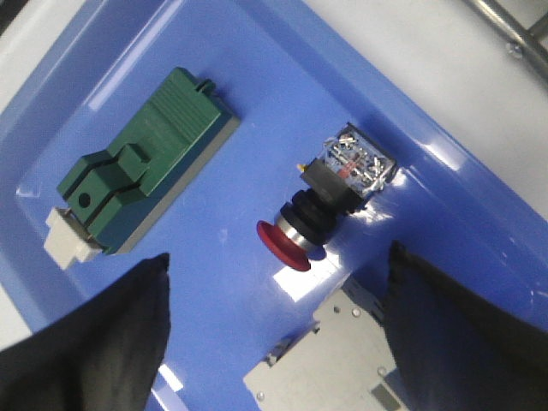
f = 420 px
Query: Would you mind estimating how wide the green block is?
Result: 5.0 cm.
Query: Say how far the blue tray at (294, 81) is from the green block at (118, 188).
Result: 12.1 cm.
Query: Check the length of the green block.
Result: 10.6 cm.
Query: Please tell me the depth of the green block as seen from the camera.
Result: 24.0 cm.
